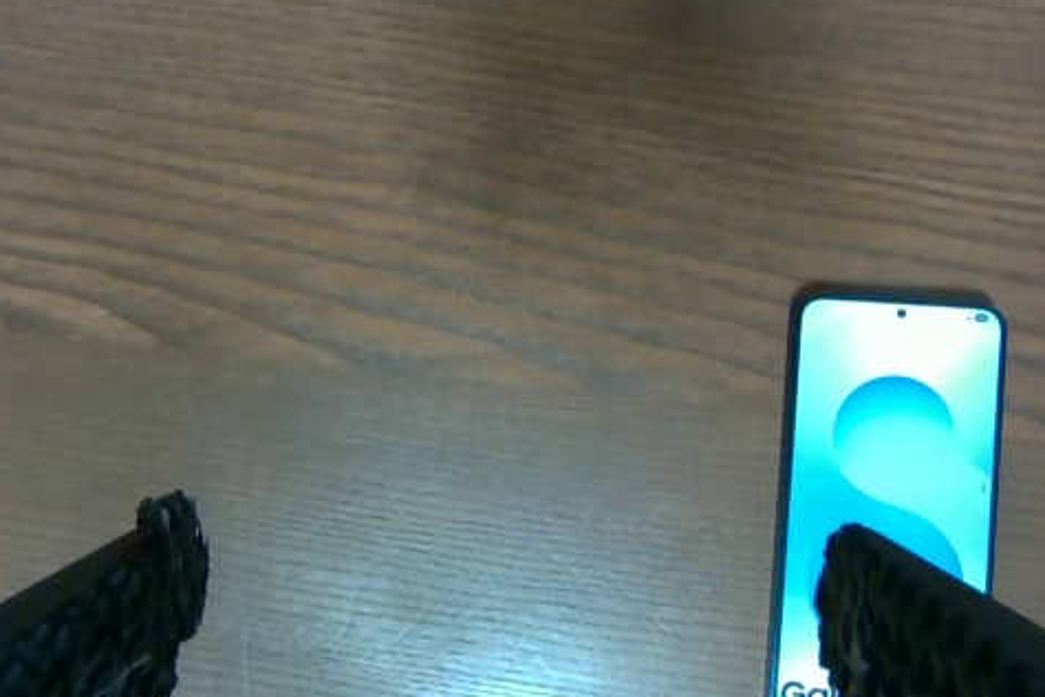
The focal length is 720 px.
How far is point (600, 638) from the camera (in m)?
0.27
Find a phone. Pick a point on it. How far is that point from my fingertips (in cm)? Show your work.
Where the fingertips would meet: at (503, 569), depth ≈ 9.5 cm
Phone: at (893, 380), depth ≈ 25.7 cm
Ahead = object depth − fingertip depth = 25.7 − 9.5 = 16.2 cm
Right of the fingertips ≈ 13.9 cm
Down from the fingertips ≈ -1.0 cm
Straight-line distance = √(ahead² + right² + down²) = √(16.2² + 13.9² + (-1.0)²) = 21.4 cm
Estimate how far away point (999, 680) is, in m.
0.07
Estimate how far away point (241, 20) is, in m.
0.27
